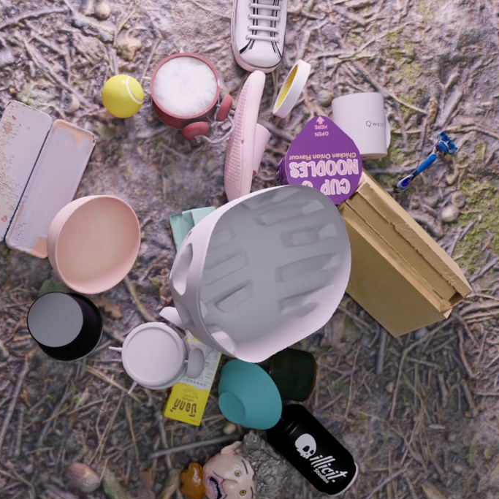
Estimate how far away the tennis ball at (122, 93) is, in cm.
104.3
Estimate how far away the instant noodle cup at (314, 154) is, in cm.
106.7
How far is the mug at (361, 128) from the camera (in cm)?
111.6
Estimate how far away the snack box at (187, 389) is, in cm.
107.9
